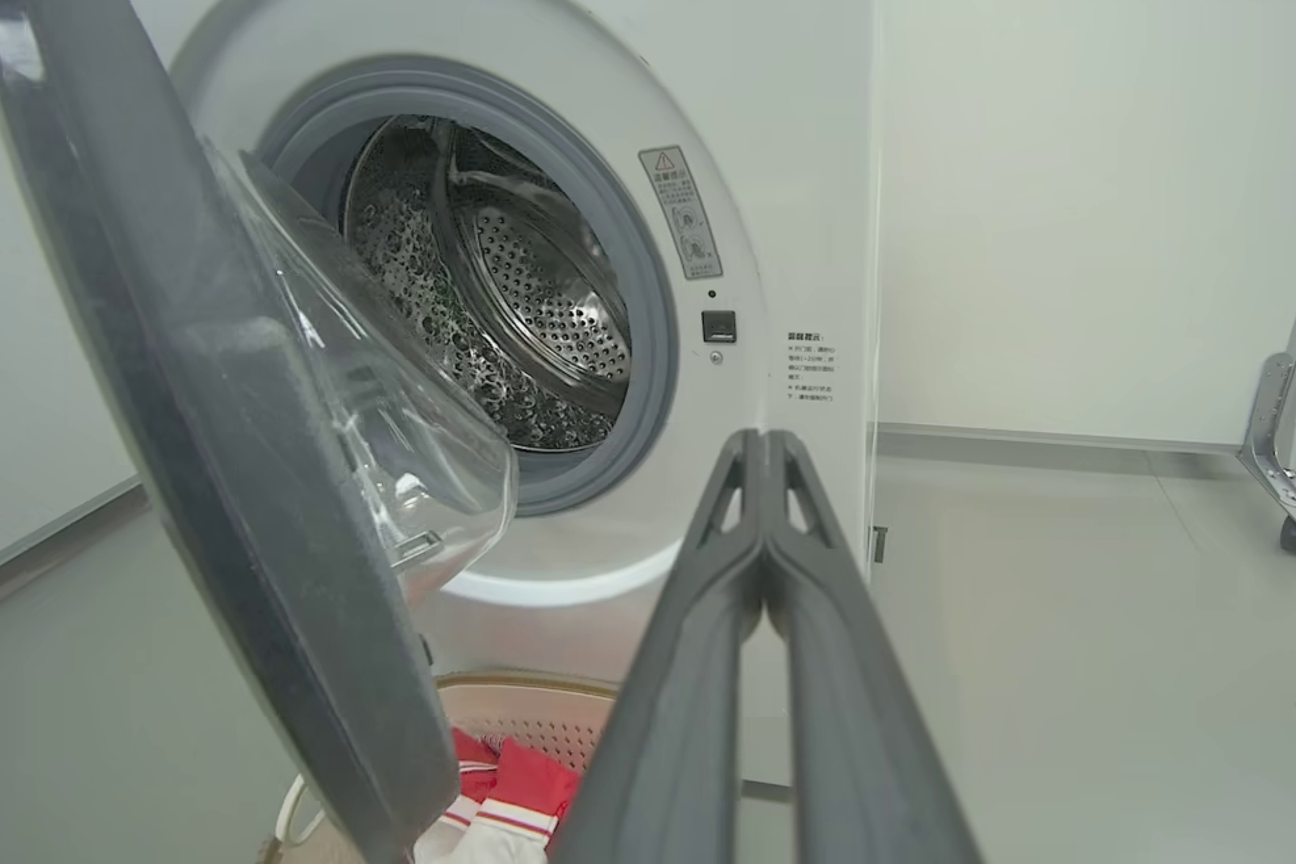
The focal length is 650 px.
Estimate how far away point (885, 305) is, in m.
0.881
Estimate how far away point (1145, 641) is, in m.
0.645
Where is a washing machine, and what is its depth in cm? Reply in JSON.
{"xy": [609, 67], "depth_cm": 31.0}
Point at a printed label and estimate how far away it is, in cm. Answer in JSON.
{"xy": [662, 159], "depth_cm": 32.6}
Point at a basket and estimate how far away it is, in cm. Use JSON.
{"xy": [545, 711], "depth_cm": 49.4}
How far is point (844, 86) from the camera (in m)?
0.284
